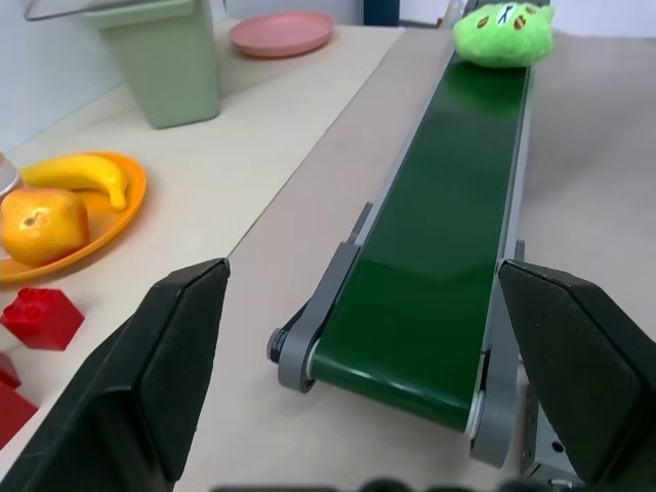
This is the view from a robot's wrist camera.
Q1. Tell me the distance between the camera and the spot at pixel column 335, row 318. I need it in centimeters. Round it.
A1. 22 cm

Q2. Seen from the camera, which is farther off, the green plush toy or the spot at pixel column 427, row 269?
A2. the green plush toy

Q3. Assess if the spot at pixel column 326, row 116 is at a larger distance from the camera than the spot at pixel column 364, row 337.
A3. yes

